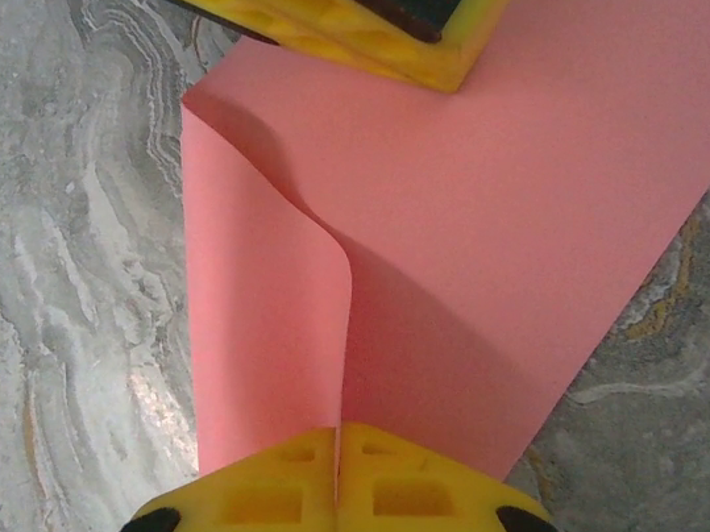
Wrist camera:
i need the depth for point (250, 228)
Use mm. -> 108
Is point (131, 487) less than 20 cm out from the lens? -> Yes.
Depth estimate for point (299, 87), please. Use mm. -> 112
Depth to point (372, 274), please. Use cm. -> 10.2
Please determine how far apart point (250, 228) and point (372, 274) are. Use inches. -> 1.1
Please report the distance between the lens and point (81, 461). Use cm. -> 11.1
